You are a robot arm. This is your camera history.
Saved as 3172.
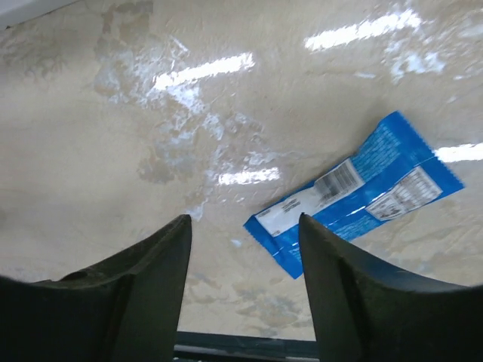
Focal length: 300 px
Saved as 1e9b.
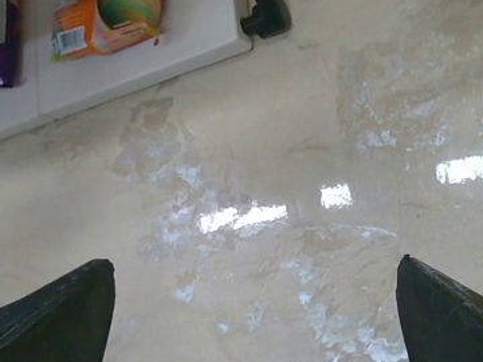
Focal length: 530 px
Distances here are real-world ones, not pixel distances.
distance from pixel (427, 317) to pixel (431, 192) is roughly 24.5 cm
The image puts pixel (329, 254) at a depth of 38.1 cm.
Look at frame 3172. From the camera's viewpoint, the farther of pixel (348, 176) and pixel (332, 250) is pixel (348, 176).
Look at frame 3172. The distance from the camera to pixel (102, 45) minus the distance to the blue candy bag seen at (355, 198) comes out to 4.5 cm.
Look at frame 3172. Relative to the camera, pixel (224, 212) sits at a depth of 25.8 cm.
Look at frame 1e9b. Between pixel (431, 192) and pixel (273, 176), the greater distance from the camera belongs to pixel (273, 176).
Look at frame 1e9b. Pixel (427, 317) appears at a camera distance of 12.0 cm.
